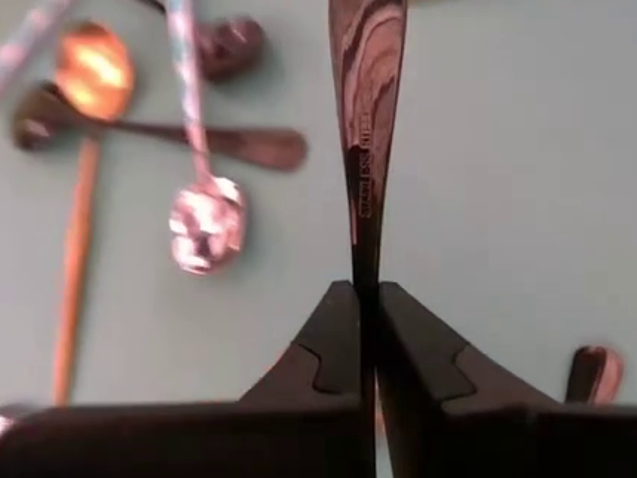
The black spoon at pixel (363,140) and the spot at (150,361) are 19.3 cm apart.
Comparing the black spoon at pixel (363,140) and the spot at (217,355), the smaller distance from the camera belongs to the black spoon at pixel (363,140).
The spot at (312,125) is at a depth of 23.1 cm.
The spot at (150,361) has a depth from the camera of 24.0 cm.
Of the spot at (554,55) and the spot at (54,101), nearest the camera position is the spot at (554,55).
In camera coordinates, the spot at (327,210) has a depth of 22.2 cm.
Measured from the camera, the spot at (297,272) is 22.2 cm away.
